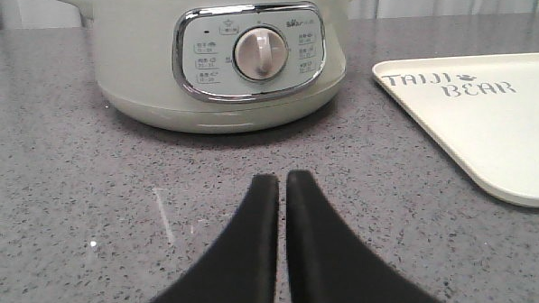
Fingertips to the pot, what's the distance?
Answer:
My estimate: 0.218 m.
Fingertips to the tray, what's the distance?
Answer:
My estimate: 0.373 m.
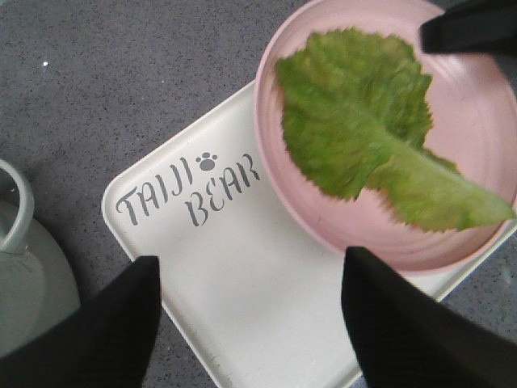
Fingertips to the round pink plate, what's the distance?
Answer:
My estimate: 0.262 m.
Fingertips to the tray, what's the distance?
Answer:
My estimate: 0.241 m.
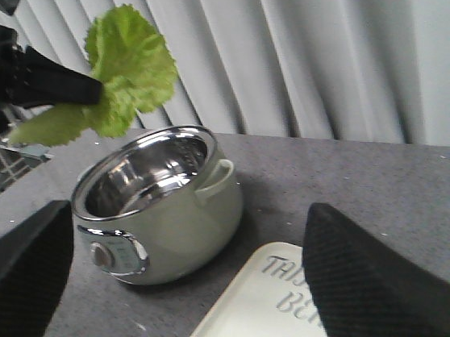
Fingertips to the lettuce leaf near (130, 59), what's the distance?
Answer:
My estimate: 0.304 m.
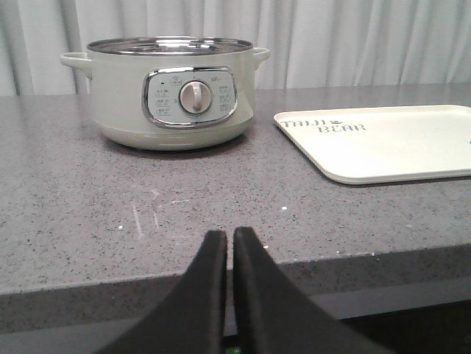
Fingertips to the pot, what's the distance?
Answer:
My estimate: 0.345 m.
